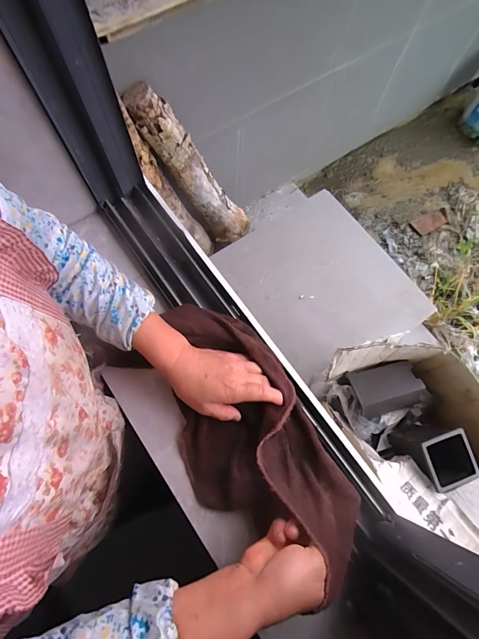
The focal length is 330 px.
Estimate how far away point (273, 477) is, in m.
0.381
